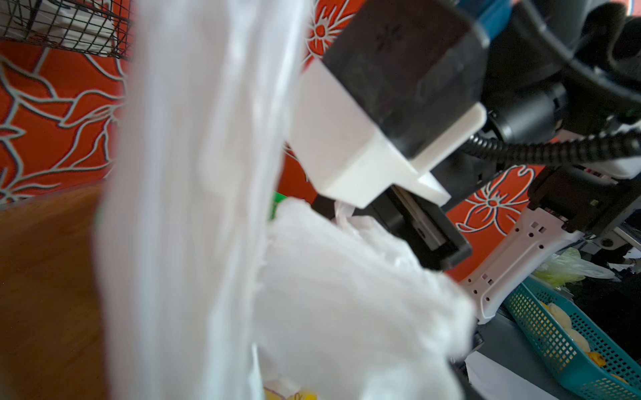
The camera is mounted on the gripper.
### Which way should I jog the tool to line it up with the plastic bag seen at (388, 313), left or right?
From what I can see, right.

